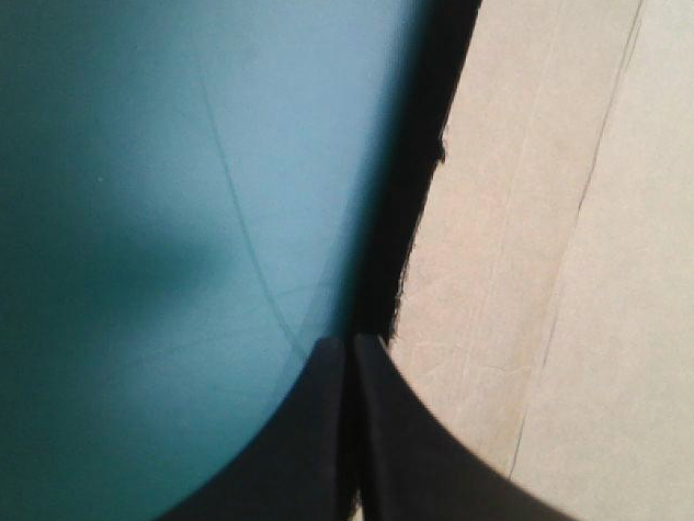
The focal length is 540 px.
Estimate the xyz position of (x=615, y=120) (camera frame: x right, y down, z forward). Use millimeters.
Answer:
(123, -65, 249)

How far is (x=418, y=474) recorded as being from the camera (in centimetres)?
6.9

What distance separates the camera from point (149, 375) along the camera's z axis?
7.38 inches

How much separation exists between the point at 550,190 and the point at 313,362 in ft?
0.58

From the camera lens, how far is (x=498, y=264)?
0.784ft

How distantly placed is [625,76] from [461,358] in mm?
148

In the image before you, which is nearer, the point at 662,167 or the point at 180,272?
the point at 180,272

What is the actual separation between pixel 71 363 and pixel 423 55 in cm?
16.3

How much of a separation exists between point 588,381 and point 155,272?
0.21m

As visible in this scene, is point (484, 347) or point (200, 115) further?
point (484, 347)

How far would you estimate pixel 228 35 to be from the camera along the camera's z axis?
6.87 inches

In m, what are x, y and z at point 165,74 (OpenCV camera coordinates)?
(-0.057, -0.059, 0.168)

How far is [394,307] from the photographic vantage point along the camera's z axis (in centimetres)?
21.9

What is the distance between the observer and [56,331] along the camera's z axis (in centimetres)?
17.1

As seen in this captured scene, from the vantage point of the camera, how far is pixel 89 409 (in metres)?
0.18

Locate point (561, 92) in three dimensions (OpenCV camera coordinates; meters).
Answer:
(0.093, -0.073, 0.234)

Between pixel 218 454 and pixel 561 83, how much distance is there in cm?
20.5

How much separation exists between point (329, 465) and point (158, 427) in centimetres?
13.8

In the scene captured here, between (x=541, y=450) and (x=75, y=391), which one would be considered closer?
(x=75, y=391)

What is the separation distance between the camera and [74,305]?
0.562ft

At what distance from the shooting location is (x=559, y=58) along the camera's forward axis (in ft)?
0.75
